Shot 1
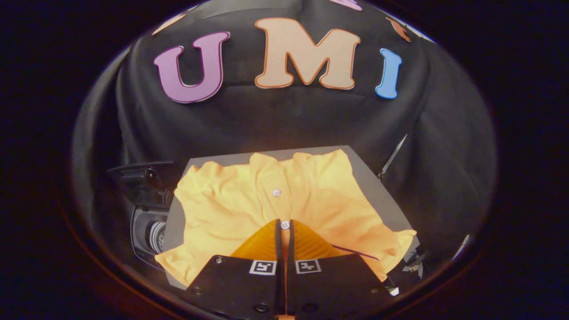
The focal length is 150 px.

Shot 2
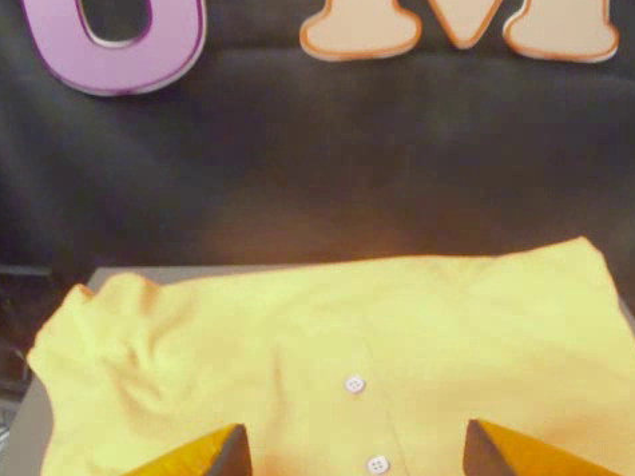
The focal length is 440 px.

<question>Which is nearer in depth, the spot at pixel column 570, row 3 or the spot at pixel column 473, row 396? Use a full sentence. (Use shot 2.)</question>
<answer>Between the spot at pixel column 570, row 3 and the spot at pixel column 473, row 396, the one more in the foreground is the spot at pixel column 473, row 396.</answer>
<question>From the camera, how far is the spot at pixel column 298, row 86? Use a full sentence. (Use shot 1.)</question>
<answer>Along the camera's viewing axis, the spot at pixel column 298, row 86 is 39.6 centimetres out.</answer>
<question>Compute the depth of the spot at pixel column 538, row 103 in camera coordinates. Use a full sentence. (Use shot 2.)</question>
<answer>The spot at pixel column 538, row 103 is at a depth of 42.4 centimetres.</answer>
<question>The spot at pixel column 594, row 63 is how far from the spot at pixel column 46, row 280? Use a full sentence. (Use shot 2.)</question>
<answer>The segment joining the spot at pixel column 46, row 280 and the spot at pixel column 594, row 63 has a length of 59.4 centimetres.</answer>
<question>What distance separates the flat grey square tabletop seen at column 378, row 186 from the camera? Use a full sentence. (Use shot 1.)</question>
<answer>The flat grey square tabletop seen at column 378, row 186 lies at roughly 22.2 centimetres from the camera.</answer>
